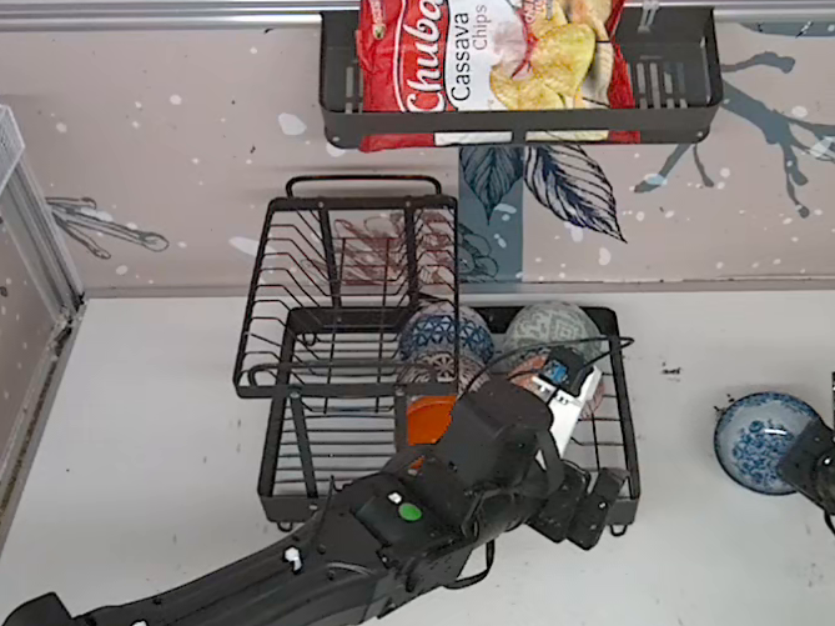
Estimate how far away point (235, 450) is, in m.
1.082
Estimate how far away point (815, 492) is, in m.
0.888
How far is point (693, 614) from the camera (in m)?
0.940
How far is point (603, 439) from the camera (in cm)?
106.6
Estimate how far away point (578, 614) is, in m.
0.944
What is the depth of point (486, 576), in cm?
70.2
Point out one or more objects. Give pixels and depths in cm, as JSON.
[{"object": "dark blue patterned bowl", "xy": [447, 337], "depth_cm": 114.0}]
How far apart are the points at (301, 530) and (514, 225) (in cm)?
75.0
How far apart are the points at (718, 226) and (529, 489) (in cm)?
68.8
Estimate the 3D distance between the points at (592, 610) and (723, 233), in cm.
57.9
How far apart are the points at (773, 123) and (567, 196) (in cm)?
26.8
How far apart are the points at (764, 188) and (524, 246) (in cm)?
32.4
